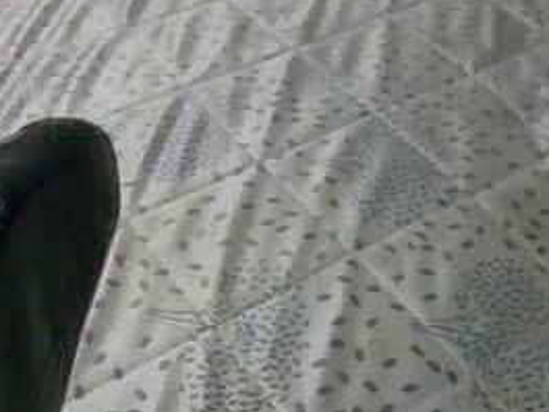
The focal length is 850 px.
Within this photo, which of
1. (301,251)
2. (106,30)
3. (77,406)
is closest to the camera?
(77,406)

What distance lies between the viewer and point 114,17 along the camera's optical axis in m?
0.68

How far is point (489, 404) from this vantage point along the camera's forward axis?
439 millimetres

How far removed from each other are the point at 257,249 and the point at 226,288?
33 millimetres

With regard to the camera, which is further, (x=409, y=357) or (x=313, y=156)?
(x=313, y=156)

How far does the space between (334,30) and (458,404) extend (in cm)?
33.4

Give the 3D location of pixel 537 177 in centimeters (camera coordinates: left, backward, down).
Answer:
(-17.5, -55.1, -1.9)

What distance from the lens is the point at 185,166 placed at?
55.5 centimetres

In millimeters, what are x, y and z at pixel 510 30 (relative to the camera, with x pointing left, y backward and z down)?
(-192, -664, -143)

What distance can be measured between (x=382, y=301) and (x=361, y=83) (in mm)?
196

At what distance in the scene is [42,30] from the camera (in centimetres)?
66.5

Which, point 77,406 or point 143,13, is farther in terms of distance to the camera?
point 143,13

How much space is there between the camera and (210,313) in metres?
0.47

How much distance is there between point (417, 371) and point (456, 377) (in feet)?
0.07

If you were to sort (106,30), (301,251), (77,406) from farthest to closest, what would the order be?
(106,30) → (301,251) → (77,406)

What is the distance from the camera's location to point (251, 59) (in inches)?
25.07

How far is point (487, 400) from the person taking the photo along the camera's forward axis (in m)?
0.44

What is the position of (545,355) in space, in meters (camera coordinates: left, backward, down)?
(-0.148, -0.461, 0.081)

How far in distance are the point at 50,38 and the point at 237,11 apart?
14.8cm

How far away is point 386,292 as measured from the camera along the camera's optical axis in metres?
0.48

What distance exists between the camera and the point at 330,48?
25.40 inches

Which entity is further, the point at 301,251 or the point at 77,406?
the point at 301,251

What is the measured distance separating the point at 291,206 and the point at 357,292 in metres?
0.08
